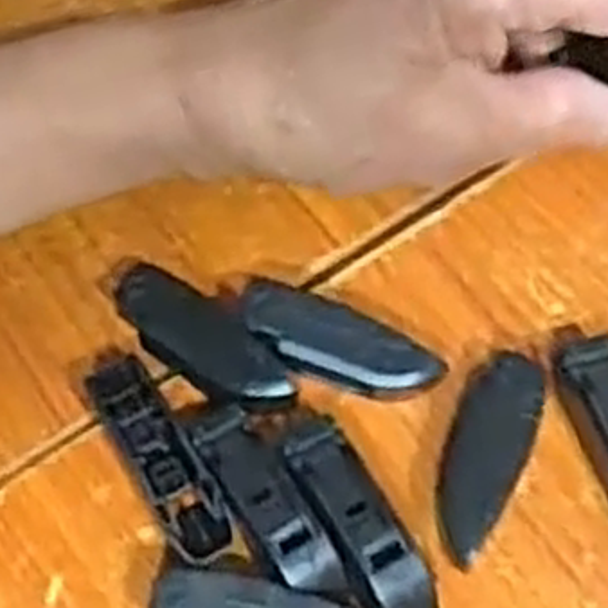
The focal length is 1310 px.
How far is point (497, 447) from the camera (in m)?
0.327
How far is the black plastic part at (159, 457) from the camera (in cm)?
33.7
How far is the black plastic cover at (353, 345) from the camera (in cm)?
34.9
